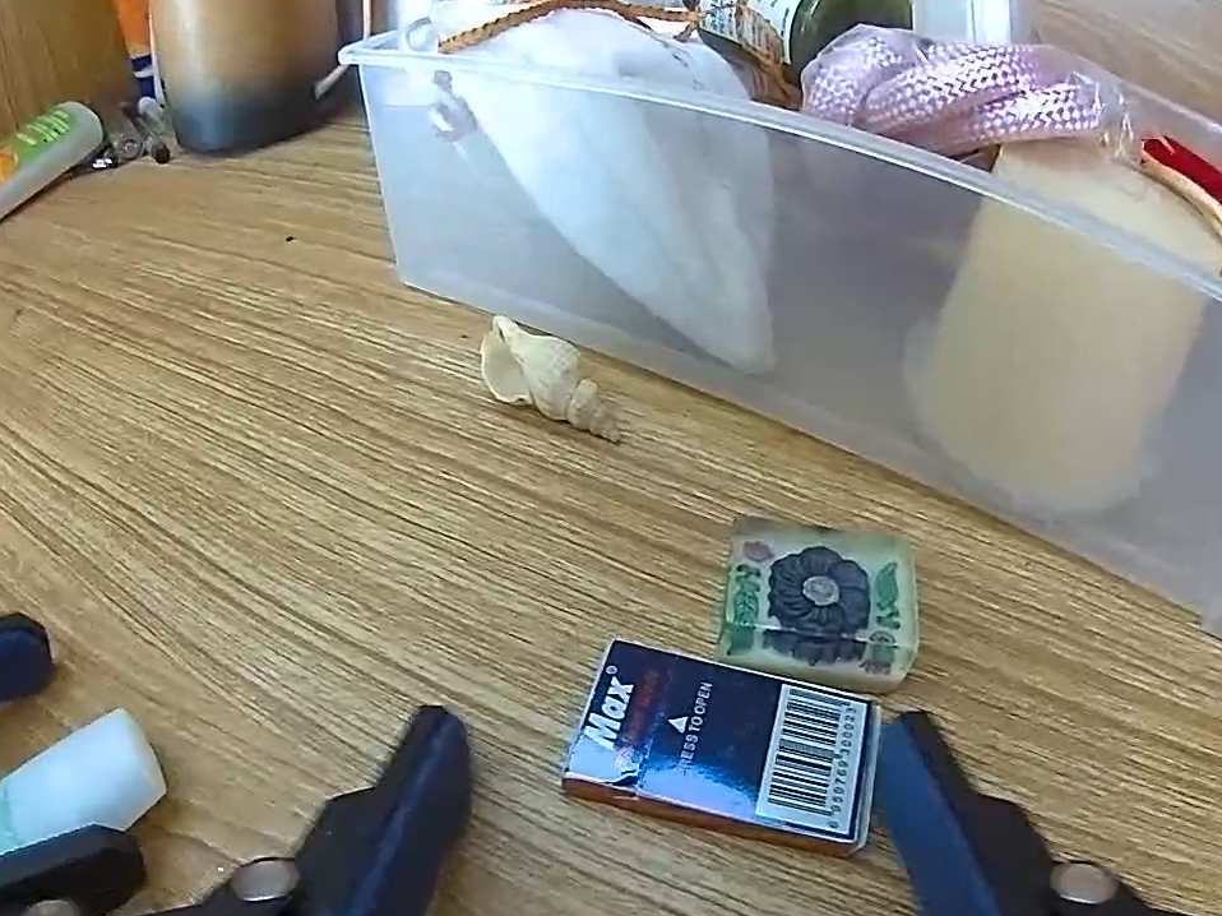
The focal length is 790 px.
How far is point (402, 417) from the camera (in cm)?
17.8
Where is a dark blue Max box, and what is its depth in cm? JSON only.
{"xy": [721, 763], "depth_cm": 12.0}
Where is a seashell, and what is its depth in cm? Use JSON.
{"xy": [542, 385], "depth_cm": 17.1}
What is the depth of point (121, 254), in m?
0.233
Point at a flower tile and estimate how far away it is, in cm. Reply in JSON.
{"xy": [819, 600], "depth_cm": 13.5}
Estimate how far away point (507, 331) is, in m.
0.177
